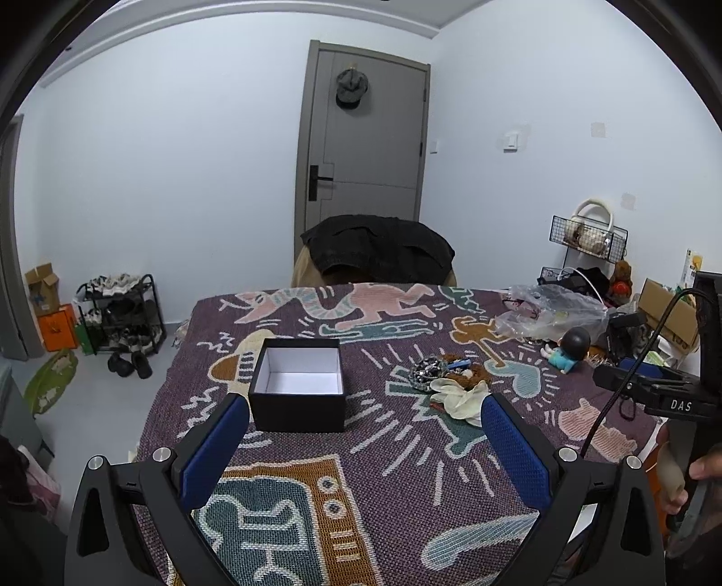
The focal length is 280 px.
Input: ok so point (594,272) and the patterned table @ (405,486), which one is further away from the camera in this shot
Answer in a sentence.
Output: Given point (594,272) and the patterned table @ (405,486), the farther one from the lens is point (594,272).
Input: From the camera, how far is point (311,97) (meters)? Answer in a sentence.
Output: Along the camera's viewing axis, point (311,97) is 1.345m out.
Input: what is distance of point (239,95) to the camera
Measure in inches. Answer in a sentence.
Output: From the viewpoint of this photo, point (239,95) is 47.6in away.
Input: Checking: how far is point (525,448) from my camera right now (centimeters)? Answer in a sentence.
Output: In this image, the depth of point (525,448) is roughly 7.2cm.
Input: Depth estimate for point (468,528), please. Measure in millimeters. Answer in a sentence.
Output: The depth of point (468,528) is 191mm.
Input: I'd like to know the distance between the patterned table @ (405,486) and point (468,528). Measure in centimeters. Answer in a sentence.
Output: The straight-line distance between the patterned table @ (405,486) and point (468,528) is 8.0cm.
